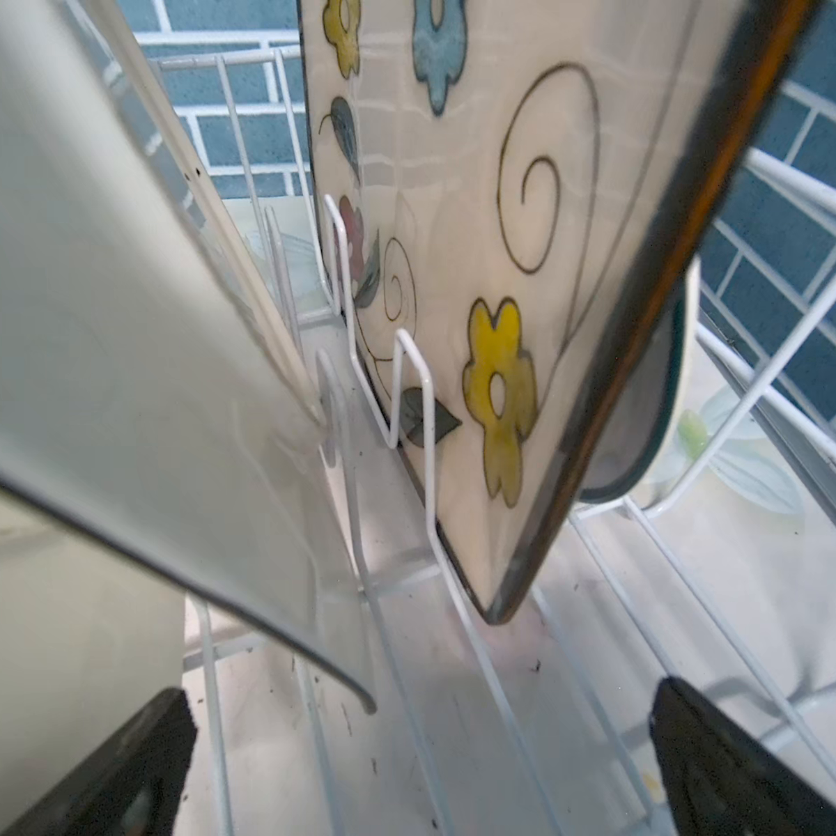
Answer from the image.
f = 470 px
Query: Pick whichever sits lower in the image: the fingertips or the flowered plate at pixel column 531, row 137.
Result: The fingertips are lower in the image.
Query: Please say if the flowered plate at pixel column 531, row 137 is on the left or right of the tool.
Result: Looks like right.
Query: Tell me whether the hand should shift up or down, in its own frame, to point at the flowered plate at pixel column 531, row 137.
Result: It's up.
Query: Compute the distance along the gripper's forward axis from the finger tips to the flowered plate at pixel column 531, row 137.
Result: Something like 3.6 cm.
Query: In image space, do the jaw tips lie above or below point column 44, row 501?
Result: In the camera image, the jaw tips are below point column 44, row 501.
